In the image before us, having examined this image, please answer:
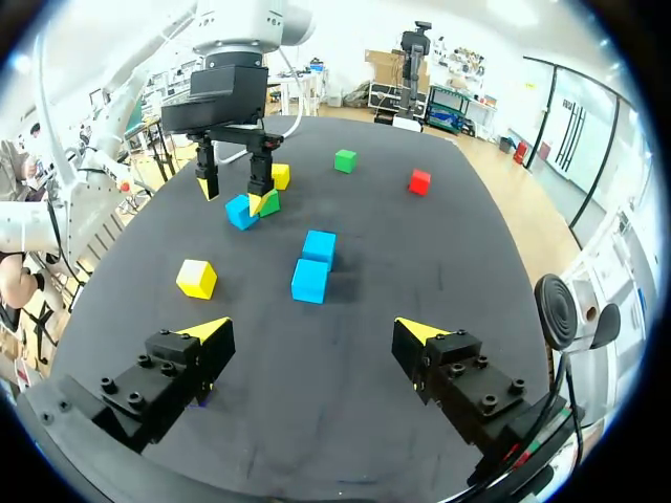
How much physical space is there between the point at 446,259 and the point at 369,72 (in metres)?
4.061

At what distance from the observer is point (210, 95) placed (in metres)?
0.149

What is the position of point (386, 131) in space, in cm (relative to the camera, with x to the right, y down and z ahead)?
(18.4, -31.6, 54.7)

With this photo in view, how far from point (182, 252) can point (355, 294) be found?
222mm

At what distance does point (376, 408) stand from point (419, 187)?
325mm

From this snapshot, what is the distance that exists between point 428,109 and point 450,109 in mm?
436

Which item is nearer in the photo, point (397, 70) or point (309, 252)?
point (309, 252)

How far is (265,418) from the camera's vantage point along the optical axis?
0.136m

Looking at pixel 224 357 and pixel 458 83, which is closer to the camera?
pixel 224 357

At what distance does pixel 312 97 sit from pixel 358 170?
3.162m

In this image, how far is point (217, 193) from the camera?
0.972 feet

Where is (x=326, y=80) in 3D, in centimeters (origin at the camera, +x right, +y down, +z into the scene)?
(10.1, -287.4, 311.9)

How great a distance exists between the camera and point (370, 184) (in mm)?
355

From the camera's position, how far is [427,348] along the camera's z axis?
6.9 cm

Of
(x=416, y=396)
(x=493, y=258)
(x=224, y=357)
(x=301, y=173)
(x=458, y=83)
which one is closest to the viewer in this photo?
(x=224, y=357)

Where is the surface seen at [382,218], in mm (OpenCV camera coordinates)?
(86, -35, 301)

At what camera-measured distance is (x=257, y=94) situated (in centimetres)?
18.5

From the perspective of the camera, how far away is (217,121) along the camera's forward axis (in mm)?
160

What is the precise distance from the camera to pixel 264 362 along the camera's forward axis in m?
0.172

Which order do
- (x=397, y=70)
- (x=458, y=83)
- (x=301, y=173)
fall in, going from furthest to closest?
(x=458, y=83) → (x=397, y=70) → (x=301, y=173)

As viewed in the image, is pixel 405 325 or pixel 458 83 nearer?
pixel 405 325

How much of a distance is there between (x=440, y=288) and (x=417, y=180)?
0.191 meters

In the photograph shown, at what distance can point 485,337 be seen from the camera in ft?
0.588
